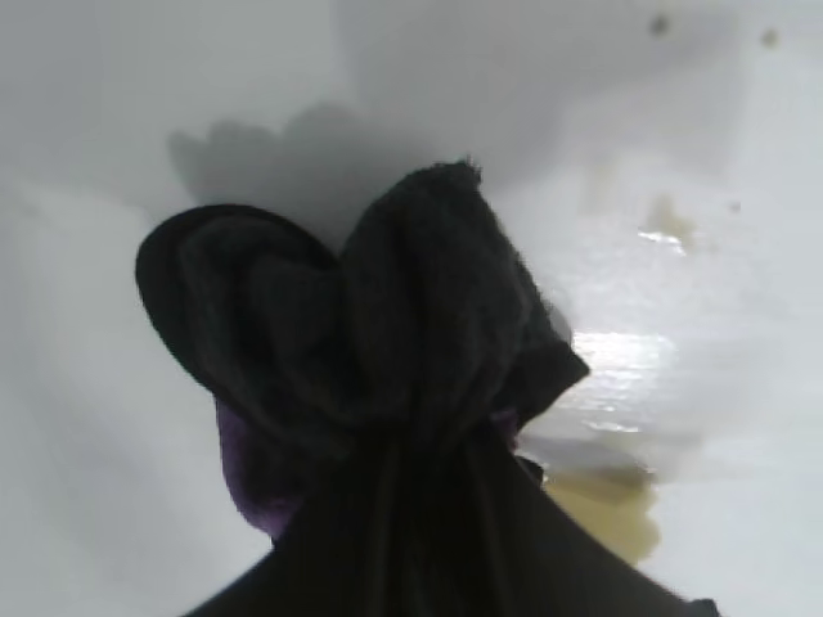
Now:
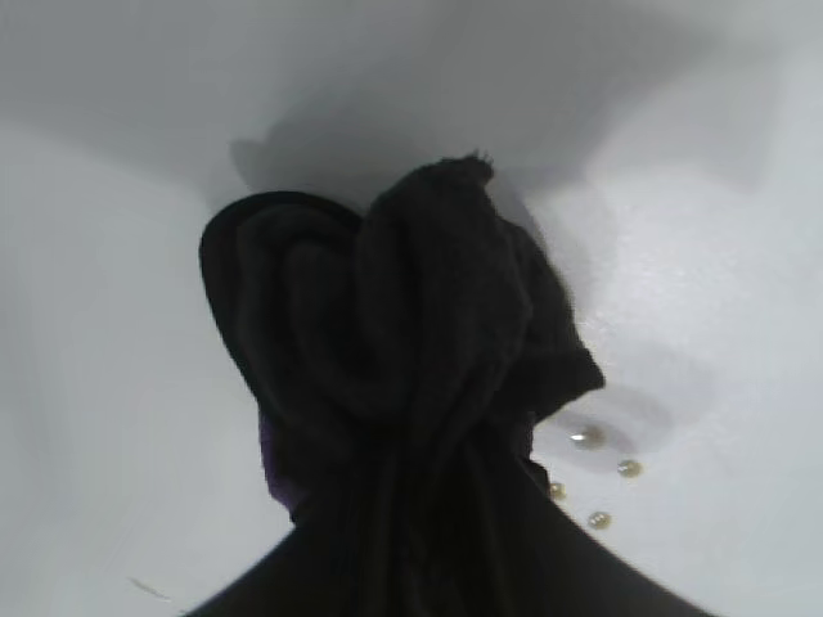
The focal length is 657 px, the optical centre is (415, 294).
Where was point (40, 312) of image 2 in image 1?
out of view
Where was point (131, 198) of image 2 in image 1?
out of view
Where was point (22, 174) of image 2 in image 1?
out of view
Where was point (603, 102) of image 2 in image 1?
out of view
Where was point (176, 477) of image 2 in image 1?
out of view
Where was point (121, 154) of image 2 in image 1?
out of view
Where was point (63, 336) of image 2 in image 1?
out of view
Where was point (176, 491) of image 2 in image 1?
out of view
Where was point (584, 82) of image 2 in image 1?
out of view
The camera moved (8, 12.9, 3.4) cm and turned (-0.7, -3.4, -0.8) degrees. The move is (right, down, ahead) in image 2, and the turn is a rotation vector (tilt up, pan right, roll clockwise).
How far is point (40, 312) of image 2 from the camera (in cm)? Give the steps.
Same point in image 1: out of view, so can't triangulate
Depth ≈ 17.5 cm
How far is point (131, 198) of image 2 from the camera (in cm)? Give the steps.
Same point in image 1: out of view, so can't triangulate
Depth ≈ 16.1 cm
